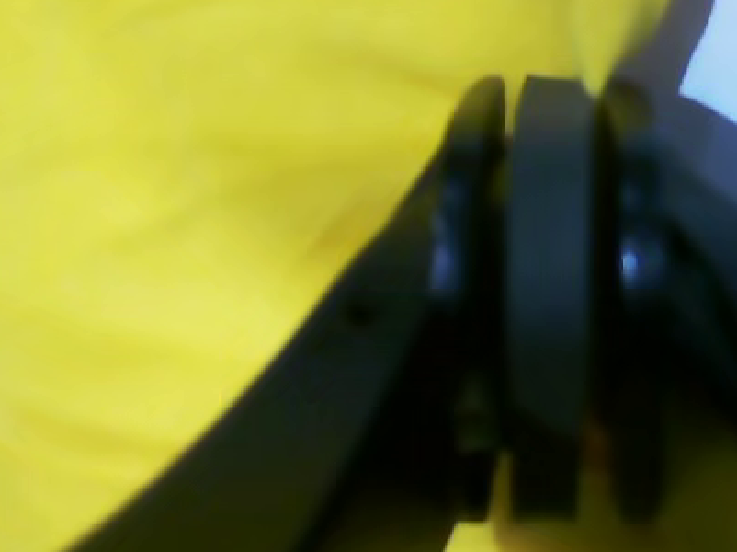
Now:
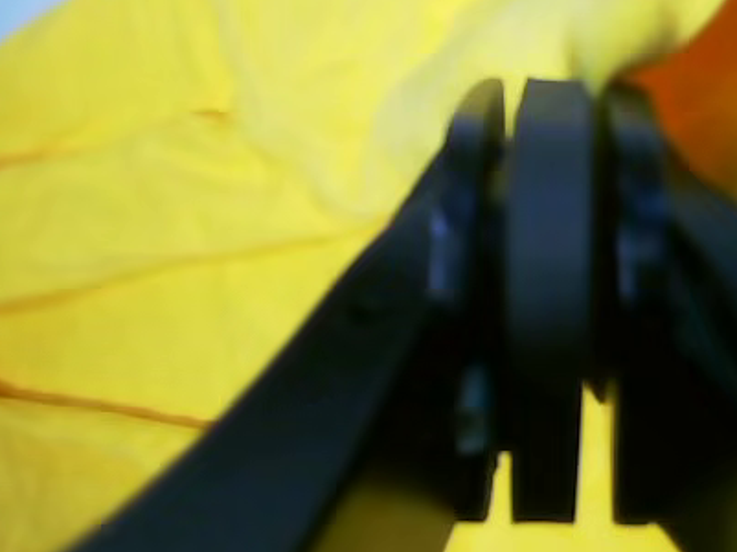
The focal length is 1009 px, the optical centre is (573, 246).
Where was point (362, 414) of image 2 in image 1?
on the gripper
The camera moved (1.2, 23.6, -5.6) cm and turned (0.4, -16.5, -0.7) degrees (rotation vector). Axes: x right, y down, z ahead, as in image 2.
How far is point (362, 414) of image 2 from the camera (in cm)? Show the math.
Match in image 1: it moves with the camera, so can't triangulate
Estimated depth ≈ 7.4 cm
